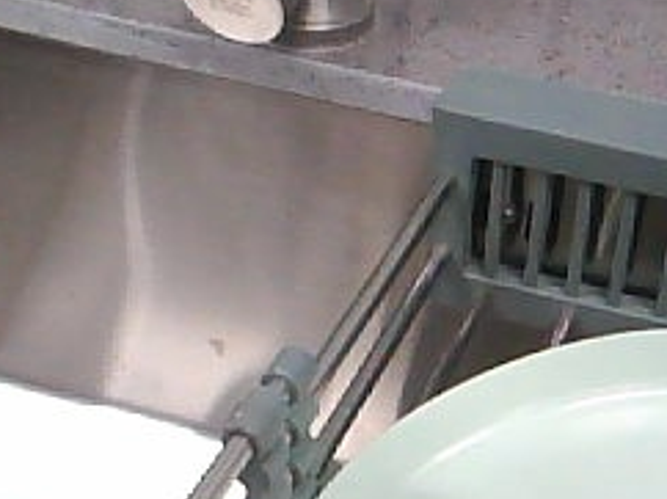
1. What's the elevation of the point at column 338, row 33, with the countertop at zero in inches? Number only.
0.0
